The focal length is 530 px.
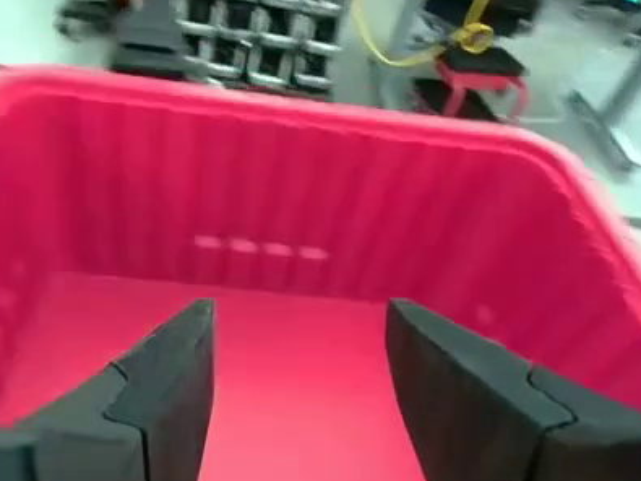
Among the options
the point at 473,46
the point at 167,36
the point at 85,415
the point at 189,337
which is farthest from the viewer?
the point at 473,46

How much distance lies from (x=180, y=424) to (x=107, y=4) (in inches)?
106.17

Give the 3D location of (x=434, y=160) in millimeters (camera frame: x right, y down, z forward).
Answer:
(84, -61, 411)

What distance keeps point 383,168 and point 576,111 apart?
114.25 inches

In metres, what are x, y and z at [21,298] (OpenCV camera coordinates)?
(-0.243, 0.047, 0.401)

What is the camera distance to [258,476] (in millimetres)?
382

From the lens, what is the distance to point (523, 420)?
0.065m

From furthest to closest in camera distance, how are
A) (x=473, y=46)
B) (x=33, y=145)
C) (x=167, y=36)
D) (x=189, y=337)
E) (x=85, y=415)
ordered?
(x=473, y=46), (x=167, y=36), (x=33, y=145), (x=189, y=337), (x=85, y=415)

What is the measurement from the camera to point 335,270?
0.484m

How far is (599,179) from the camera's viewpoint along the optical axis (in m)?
2.491

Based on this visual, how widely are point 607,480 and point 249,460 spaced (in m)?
0.372

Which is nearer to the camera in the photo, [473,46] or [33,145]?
[33,145]

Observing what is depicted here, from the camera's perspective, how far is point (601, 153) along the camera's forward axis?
2.665 meters

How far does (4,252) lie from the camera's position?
1.167 ft

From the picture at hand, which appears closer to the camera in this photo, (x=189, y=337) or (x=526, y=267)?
(x=189, y=337)

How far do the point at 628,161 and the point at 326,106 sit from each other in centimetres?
261.1

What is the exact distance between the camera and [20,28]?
2284mm

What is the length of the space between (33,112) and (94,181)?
0.071 metres

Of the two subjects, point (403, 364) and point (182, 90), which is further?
point (182, 90)

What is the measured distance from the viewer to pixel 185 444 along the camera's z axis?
76 mm

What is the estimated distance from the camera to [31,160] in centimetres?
36.1

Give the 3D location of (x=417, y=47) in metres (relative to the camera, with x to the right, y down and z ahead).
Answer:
(0.447, -0.903, 2.527)

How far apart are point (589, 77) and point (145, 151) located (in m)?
3.468
